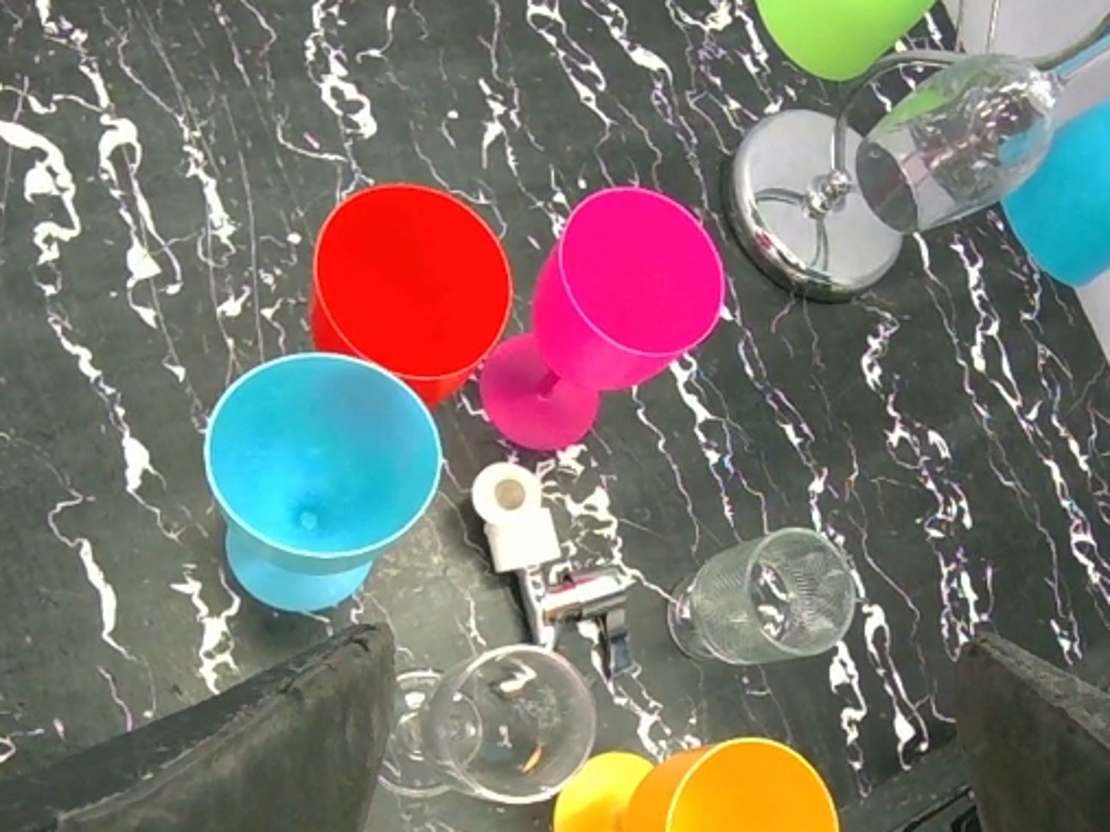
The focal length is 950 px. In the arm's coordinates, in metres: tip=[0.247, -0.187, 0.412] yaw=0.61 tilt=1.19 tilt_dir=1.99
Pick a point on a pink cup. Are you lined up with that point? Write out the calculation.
Pink cup: pixel (629, 285)
Spot straight below the gripper: (352, 746)
Error right in the picture: about 0.102 m
Error up in the picture: about 0.233 m
Picture right, in the arm's axes = (cos(yaw), sin(yaw)) = (cos(0.61), sin(0.61)) = (0.820, 0.573)
Picture up, in the arm's axes = (-sin(yaw), cos(yaw)) = (-0.573, 0.820)
Move = error right * picture right + error up * picture up = 0.102 * (0.820, 0.573) + 0.233 * (-0.573, 0.820) = (-0.050, 0.250) m
Target = tip + move = (0.247, -0.187) + (-0.050, 0.250) = (0.197, 0.063) m
Distance to move = sqrt((-0.050)^2 + 0.250^2) = 0.255 m
Lined up (within 0.02 m)? 0.255 >= 0.02, so no
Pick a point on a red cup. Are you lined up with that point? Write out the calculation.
Red cup: pixel (410, 305)
Spot straight below the gripper: (352, 746)
Error right in the picture: about -0.006 m (measured in the arm's xy plane; from this camera angle, the point appears right of the landing spot)
Error up in the picture: about 0.199 m
Picture right, in the arm's axes = (cos(yaw), sin(yaw)) = (cos(0.61), sin(0.61)) = (0.820, 0.573)
Picture up, in the arm's axes = (-sin(yaw), cos(yaw)) = (-0.573, 0.820)
Move = error right * picture right + error up * picture up = -0.006 * (0.820, 0.573) + 0.199 * (-0.573, 0.820) = (-0.119, 0.160) m
Target = tip + move = (0.247, -0.187) + (-0.119, 0.160) = (0.128, -0.027) m
Distance to move = sqrt((-0.119)^2 + 0.160^2) = 0.199 m
Lined up (within 0.02 m)? 0.199 >= 0.02, so no
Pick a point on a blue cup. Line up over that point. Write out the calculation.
Blue cup: pixel (325, 460)
Spot straight below the gripper: (352, 746)
Error right in the picture: about -0.035 m
Error up in the picture: about 0.122 m
Picture right, in the arm's axes = (cos(yaw), sin(yaw)) = (cos(0.61), sin(0.61)) = (0.820, 0.573)
Picture up, in the arm's axes = (-sin(yaw), cos(yaw)) = (-0.573, 0.820)
Move = error right * picture right + error up * picture up = -0.035 * (0.820, 0.573) + 0.122 * (-0.573, 0.820) = (-0.099, 0.080) m
Target = tip + move = (0.247, -0.187) + (-0.099, 0.080) = (0.148, -0.107) m
Distance to move = sqrt((-0.099)^2 + 0.080^2) = 0.127 m
Lined up to begin with (within 0.02 m)? 0.127 >= 0.02, so no
